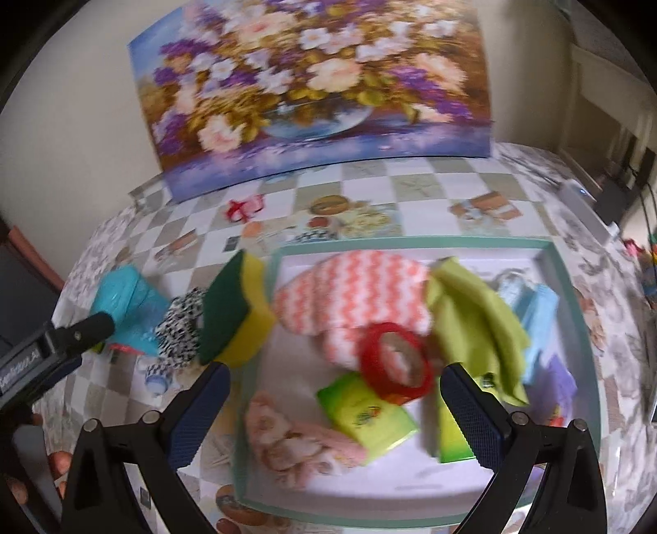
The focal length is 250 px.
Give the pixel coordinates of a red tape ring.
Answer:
(396, 366)

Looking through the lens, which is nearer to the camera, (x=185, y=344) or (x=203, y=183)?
(x=185, y=344)

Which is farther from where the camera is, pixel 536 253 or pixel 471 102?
pixel 471 102

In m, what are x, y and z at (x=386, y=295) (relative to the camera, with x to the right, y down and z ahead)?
(0.040, 0.004, 0.184)

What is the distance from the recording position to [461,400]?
0.081 m

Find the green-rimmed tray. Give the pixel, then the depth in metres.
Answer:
(411, 242), 0.223 metres

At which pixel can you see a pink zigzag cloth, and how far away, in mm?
[353,296], 190 mm

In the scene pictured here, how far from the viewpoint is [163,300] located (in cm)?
24.4

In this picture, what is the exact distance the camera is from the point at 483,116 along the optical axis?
27.3 centimetres

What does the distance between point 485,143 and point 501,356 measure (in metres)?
0.351

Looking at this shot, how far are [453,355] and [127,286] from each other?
0.288 meters

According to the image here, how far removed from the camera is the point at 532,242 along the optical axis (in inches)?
7.75

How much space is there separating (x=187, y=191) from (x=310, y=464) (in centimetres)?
47.9

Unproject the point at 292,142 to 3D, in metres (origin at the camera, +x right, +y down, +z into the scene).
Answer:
(-0.063, -0.228, 0.341)

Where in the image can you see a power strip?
[583, 201]

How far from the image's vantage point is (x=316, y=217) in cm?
30.0

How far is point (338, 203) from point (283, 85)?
21.1cm

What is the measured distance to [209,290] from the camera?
230 millimetres

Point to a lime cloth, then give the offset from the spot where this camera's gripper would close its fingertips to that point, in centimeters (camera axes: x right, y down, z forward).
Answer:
(476, 316), offset (10.6, -1.6, 3.6)

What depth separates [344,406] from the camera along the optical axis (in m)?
0.158

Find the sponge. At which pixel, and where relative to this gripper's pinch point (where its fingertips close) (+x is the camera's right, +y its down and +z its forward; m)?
(234, 308), offset (-0.073, -0.022, 0.046)

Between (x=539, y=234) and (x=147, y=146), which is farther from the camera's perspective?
(x=147, y=146)

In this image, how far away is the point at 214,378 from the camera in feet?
0.284
